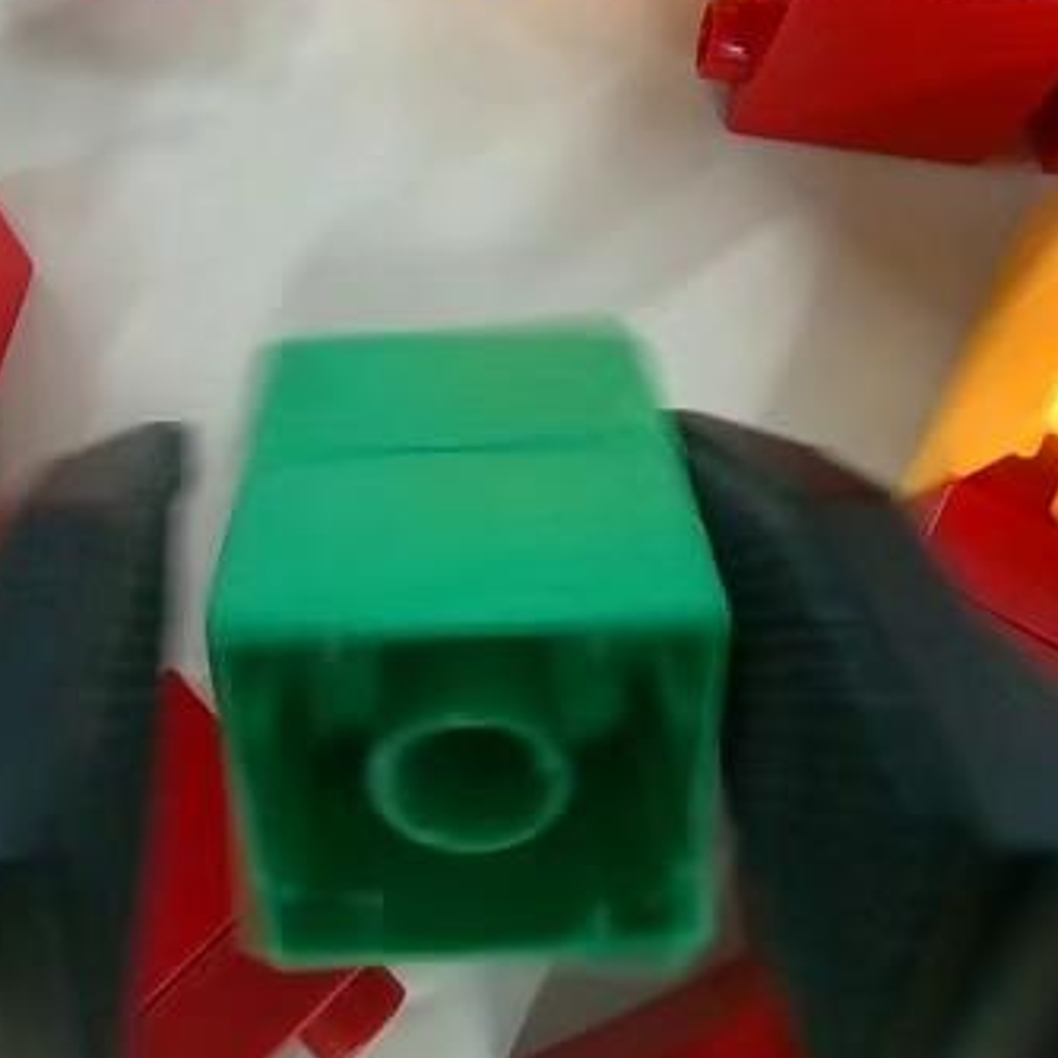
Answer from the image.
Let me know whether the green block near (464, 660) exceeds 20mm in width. yes
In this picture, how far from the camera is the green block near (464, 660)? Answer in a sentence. From where the picture was taken, the green block near (464, 660) is about 7.2cm away.
